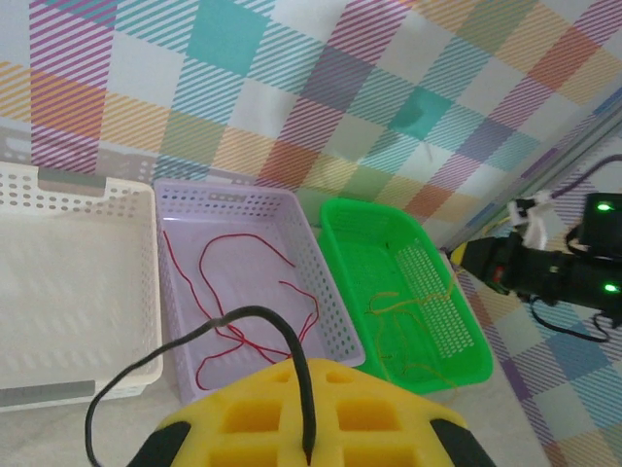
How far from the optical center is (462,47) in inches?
22.92

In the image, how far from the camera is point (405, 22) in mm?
536

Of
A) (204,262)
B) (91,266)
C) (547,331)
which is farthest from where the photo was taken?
(547,331)

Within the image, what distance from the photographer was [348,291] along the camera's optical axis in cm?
59.9

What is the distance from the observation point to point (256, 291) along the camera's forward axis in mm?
631

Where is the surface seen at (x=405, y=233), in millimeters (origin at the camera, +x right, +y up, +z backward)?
(217, 4, -827)

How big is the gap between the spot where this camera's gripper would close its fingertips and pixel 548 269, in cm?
44.0

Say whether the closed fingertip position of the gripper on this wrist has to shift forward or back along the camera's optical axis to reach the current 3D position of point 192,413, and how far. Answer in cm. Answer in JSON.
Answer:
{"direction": "back", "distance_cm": 2.6}

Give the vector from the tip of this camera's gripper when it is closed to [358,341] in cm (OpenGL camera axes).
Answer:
(7.6, -12.0, -46.5)

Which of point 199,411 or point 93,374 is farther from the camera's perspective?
point 93,374

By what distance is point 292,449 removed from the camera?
58mm

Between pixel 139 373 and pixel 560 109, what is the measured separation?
0.83 meters

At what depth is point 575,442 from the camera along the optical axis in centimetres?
72.9

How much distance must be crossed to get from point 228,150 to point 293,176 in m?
0.13

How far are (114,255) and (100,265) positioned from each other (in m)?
0.02

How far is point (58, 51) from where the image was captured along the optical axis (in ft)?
1.57

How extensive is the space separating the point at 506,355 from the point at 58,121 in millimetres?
993

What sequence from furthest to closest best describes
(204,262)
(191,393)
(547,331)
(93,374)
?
(547,331) → (204,262) → (93,374) → (191,393)

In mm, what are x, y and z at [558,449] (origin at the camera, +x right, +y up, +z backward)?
(504, -427, -753)

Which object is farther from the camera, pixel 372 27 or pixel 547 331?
pixel 547 331

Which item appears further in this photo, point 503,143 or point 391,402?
point 503,143

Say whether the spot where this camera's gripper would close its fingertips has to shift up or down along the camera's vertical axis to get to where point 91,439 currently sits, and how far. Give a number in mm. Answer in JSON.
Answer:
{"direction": "down", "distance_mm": 185}

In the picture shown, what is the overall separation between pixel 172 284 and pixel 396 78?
45.6 centimetres

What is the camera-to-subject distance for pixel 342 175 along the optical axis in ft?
2.45

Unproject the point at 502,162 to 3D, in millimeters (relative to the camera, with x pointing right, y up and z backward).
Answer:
(421, 153, -808)

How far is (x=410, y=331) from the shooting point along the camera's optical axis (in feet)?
2.42

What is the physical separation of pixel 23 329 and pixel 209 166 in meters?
0.36
